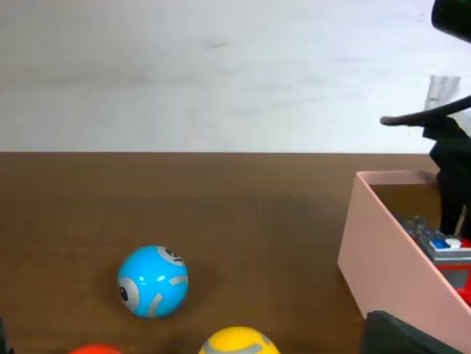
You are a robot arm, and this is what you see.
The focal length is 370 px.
Question: Determine the physical width of the blue ball. I need it in mm. Digits only.
Answer: 56

Question: Estimate the camera's range to the blue ball. I need it in mm. Digits only.
Answer: 294

